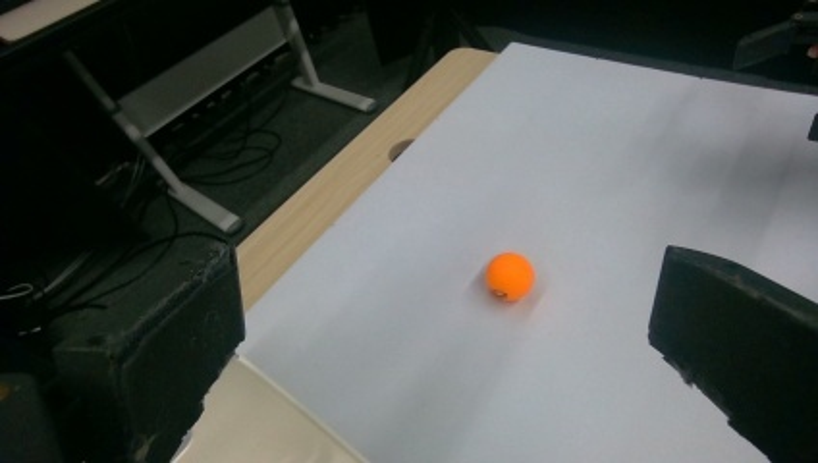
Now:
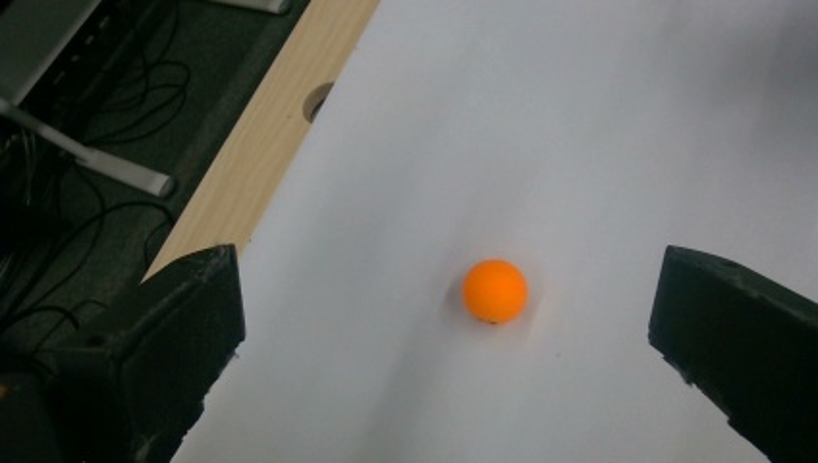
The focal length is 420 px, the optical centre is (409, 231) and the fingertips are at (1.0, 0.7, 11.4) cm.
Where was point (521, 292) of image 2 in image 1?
[530, 276]
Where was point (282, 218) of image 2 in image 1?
[358, 216]
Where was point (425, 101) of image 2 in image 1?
[480, 157]
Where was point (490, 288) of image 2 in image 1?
[505, 270]
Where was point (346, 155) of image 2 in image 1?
[415, 183]
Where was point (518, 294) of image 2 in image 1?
[526, 277]
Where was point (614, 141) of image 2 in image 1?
[616, 195]
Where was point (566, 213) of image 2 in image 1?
[572, 238]
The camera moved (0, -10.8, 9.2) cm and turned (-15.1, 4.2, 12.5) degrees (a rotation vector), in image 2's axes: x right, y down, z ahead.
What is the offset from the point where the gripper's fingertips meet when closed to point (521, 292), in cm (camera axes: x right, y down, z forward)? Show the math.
Same point in image 1: (530, 276)
Lens distortion: small
Corrected for the turn = (530, 276) rotated by (15.1, -4.2, -12.5) degrees = (494, 142)
Shift in y = 142 - 292 = -150 px
Pixels from centre = 142 - 231 = -89 px
Depth = (focal length · move down - pixels from centre · move ahead) / shift = (420 · (-10.8) - (-89) · 9.2) / (-150) = (-4536 - (-818.8)) / (-150) = -3717.2 / (-150) = 24.8 cm
Right of the camera = (x - centre x) · depth / focal length = (521 - 409) · 24.8 / 420 = 6.6 cm
Down from the camera = (y - centre y) · depth / focal length = (292 - 231) · 24.8 / 420 = 3.6 cm
Offset = (right, down, depth) - fingertips = (6.6, 3.6, 24.8) - (1.0, 0.7, 11.4) = (5.6, 2.9, 13.4) cm
If I closed now, would that point be between the fingertips? no
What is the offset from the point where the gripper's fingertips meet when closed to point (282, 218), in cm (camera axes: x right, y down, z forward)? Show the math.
Same point in image 1: (358, 216)
Lens distortion: small
Corrected for the turn = (358, 216) rotated by (15.1, -4.2, -12.5) degrees = (309, 117)
Shift in y = 117 - 218 = -101 px
Pixels from centre = 117 - 231 = -114 px
Depth = (focal length · move down - pixels from centre · move ahead) / shift = (420 · (-10.8) - (-114) · 9.2) / (-101) = (-4536 - (-1048.8)) / (-101) = -3487.2 / (-101) = 34.5 cm
Right of the camera = (x - centre x) · depth / focal length = (282 - 409) · 34.5 / 420 = -10.4 cm
Down from the camera = (y - centre y) · depth / focal length = (218 - 231) · 34.5 / 420 = -1.1 cm
Offset = (right, down, depth) - fingertips = (-10.4, -1.1, 34.5) - (1.0, 0.7, 11.4) = (-11.4, -1.8, 23.1) cm
If I closed now, would that point be between the fingertips? no
